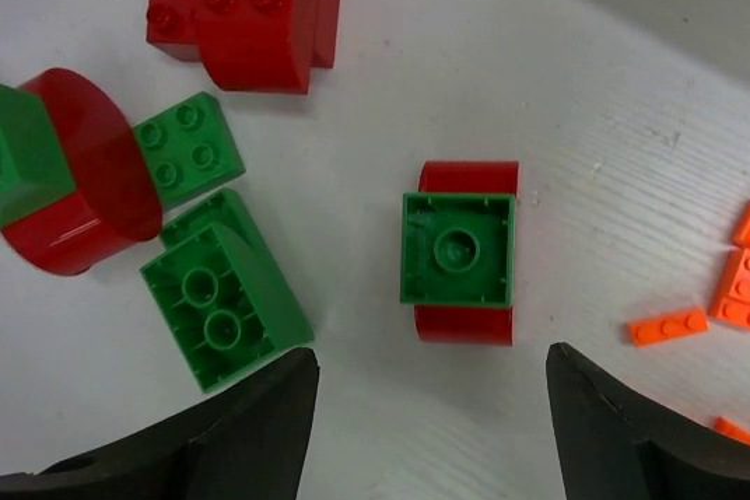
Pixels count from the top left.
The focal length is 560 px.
(1) If the green brick at column 458, row 235 were mistakenly moved to exactly where the studded green block at column 35, row 177 is, would it shift to the left or right? Answer in JSON.
Solution: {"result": "left"}
(2) In pixel coordinates, is x of the green brick at column 458, row 235 minus x of the studded green block at column 35, row 177 positive or negative? Answer in JSON.
Solution: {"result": "positive"}
